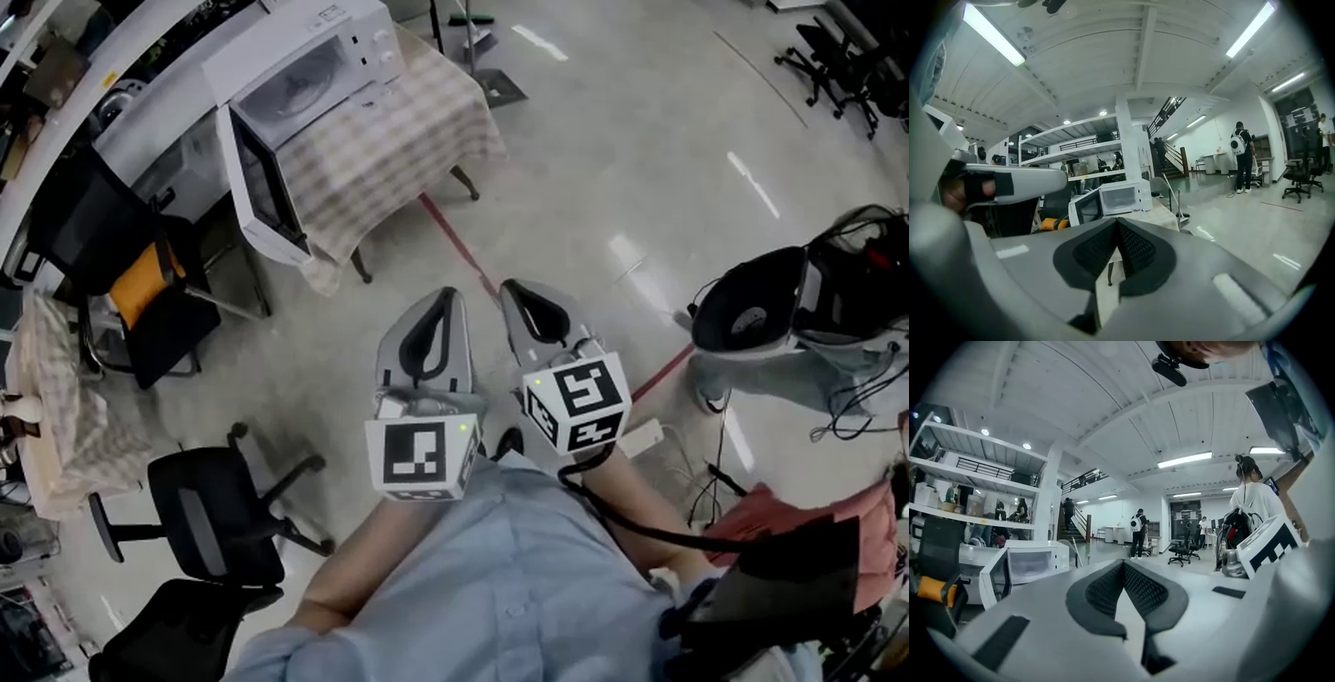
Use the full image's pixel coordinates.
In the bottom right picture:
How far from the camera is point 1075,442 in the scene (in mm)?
1823

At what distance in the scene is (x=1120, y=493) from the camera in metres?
4.994

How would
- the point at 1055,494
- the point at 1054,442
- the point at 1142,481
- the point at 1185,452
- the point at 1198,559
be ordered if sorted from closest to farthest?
the point at 1054,442 < the point at 1185,452 < the point at 1198,559 < the point at 1055,494 < the point at 1142,481

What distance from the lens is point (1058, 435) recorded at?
1.476 meters

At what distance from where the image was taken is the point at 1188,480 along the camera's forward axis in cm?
339.1

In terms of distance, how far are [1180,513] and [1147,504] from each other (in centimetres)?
253.2

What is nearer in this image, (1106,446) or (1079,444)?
(1079,444)

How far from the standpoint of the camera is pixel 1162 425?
4.679ft

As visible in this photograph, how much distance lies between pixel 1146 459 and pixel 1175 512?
4.056 meters

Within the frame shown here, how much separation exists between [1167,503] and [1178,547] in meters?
3.055

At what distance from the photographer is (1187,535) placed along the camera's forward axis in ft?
7.988

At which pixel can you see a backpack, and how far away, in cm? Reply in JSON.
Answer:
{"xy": [1136, 523], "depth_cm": 306.6}

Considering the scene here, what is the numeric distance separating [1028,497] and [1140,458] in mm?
2626

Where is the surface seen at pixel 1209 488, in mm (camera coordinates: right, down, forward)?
(3686, -943, 3333)

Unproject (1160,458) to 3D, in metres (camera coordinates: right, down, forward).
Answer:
(1.032, -1.386, 2.368)

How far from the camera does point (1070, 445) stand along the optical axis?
1733 millimetres

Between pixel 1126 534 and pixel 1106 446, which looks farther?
pixel 1126 534

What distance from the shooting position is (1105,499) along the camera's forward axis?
5.390 metres

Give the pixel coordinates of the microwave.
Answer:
(1032, 564)
